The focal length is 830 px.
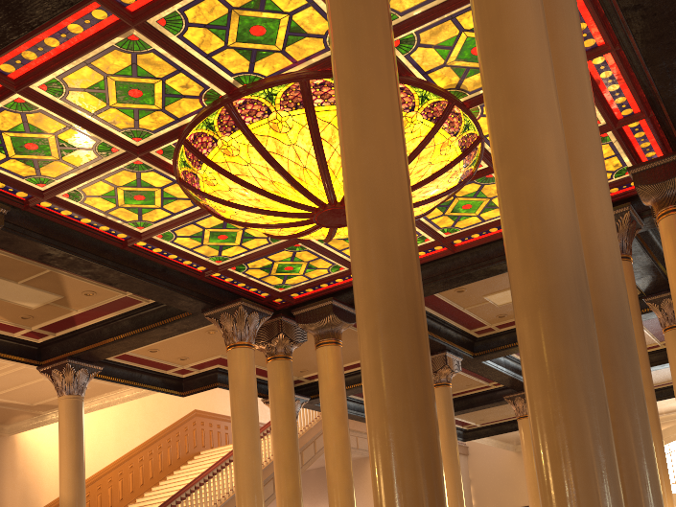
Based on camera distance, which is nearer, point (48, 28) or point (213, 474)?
point (48, 28)

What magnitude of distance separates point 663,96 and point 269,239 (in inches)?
182

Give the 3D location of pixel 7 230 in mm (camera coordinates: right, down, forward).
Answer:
(-3225, -184, 8692)

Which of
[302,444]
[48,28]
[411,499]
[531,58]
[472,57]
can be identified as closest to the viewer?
[411,499]

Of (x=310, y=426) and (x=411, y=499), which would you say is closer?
(x=411, y=499)

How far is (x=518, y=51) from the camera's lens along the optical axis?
13.3ft

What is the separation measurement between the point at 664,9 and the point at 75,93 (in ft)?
15.1

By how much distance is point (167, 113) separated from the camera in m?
7.60

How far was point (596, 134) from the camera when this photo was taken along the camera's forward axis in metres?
4.75

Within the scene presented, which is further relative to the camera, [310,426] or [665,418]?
[665,418]

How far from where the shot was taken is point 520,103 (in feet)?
13.0

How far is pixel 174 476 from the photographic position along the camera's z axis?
20.3 metres

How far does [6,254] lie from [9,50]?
3.73 meters

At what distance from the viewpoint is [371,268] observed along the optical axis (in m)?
4.14

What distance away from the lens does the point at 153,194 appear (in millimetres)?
8840

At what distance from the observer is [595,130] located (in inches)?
187

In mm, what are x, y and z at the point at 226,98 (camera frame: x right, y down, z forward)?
(-914, -1237, 7309)

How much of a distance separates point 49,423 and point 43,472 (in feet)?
5.33

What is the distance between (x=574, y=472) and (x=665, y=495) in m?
5.72

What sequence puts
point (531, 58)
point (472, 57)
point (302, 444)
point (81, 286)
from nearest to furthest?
point (531, 58)
point (472, 57)
point (81, 286)
point (302, 444)

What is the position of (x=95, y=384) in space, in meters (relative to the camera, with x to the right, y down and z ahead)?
(-4.31, 2.37, 15.24)

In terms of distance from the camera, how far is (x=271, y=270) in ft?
35.6

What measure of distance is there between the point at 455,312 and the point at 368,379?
364 inches
